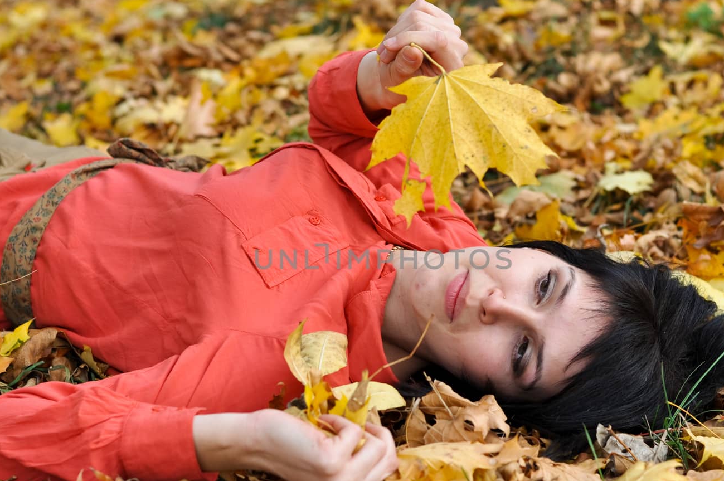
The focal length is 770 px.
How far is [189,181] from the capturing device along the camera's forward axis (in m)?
2.45

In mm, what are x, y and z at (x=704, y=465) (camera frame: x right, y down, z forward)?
(858, 563, 1886)

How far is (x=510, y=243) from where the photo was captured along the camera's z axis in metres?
2.91

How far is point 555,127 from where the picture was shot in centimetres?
363

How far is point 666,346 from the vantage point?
2166mm

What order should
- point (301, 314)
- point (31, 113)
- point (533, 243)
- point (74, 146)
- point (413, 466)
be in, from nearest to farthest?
point (413, 466), point (301, 314), point (533, 243), point (74, 146), point (31, 113)

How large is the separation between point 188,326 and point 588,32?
338 cm

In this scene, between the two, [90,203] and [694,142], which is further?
[694,142]

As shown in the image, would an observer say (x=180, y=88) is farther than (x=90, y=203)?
Yes

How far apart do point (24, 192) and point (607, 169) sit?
7.70 feet

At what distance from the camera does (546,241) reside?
240 cm

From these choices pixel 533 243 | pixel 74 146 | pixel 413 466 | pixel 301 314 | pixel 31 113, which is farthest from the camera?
pixel 31 113

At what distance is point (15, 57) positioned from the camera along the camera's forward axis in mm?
5490

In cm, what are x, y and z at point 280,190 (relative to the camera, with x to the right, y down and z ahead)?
(-24, -15, 226)

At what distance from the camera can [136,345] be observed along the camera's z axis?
2171 millimetres

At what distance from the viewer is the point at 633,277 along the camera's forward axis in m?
2.20

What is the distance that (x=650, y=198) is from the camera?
3.21 meters

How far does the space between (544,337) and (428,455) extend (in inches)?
19.8

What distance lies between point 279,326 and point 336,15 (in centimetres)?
368

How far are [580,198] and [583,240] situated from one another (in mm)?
440

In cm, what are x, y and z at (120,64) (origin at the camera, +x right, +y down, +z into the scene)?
(-149, -109, 480)

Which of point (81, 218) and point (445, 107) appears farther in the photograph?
point (81, 218)

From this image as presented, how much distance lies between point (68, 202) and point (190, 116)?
58.9 inches
